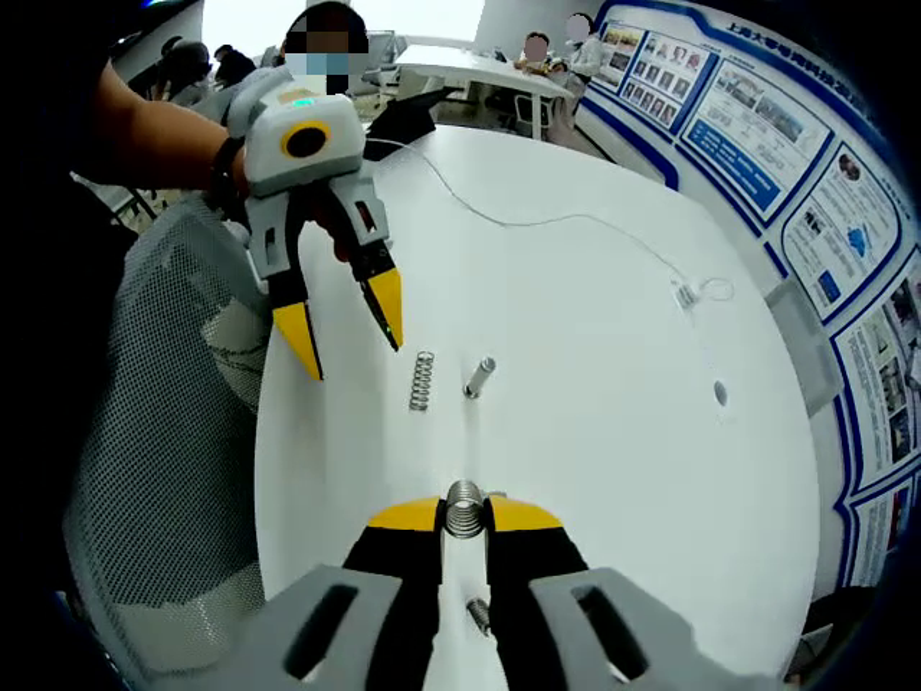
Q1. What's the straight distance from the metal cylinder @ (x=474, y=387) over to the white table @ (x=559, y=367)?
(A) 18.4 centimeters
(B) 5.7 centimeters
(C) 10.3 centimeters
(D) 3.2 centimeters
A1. C

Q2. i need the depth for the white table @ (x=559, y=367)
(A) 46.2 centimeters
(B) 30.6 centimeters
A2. B

